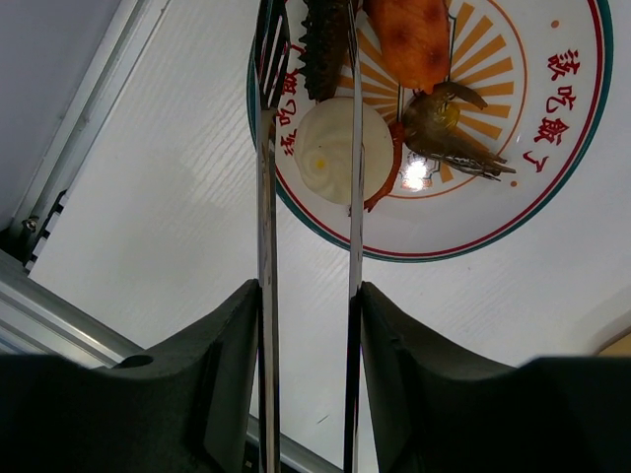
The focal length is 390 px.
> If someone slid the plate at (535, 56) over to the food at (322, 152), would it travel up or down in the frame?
Down.
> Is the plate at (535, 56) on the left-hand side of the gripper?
No.
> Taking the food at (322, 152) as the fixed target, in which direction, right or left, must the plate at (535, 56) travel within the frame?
Left.
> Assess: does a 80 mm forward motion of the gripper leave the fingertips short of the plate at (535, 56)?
Yes.
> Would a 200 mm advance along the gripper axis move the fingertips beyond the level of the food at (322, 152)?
Yes.
